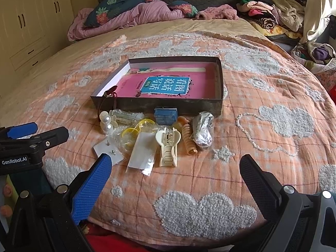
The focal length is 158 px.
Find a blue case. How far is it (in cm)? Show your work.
Location: (166, 115)
Edges: (154, 115), (177, 117)
Apparent size = sqrt((177 - 154)^2 + (117 - 115)^2) = 23 px
Physical size ≈ 4.4 cm
Distance from the camera = focal length * physical size / apparent size = 158 * 4.4 / 23 = 30.2 cm
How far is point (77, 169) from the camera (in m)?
0.247
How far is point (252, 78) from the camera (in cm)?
40.1
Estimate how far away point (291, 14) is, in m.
1.057
